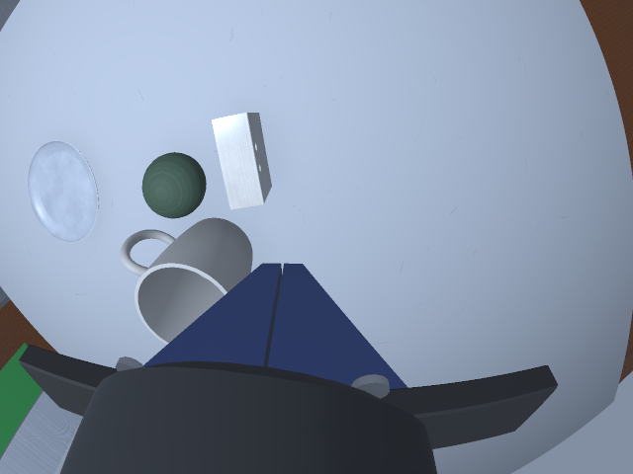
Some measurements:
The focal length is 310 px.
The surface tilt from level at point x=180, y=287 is 87°.
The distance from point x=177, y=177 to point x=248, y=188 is 0.069 m.
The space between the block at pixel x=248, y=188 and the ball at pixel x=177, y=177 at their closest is 0.030 m.
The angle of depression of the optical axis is 67°.
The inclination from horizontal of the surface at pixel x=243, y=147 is 0°.
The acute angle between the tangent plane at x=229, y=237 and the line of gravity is 3°.
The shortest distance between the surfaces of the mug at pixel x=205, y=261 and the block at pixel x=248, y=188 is 0.035 m.
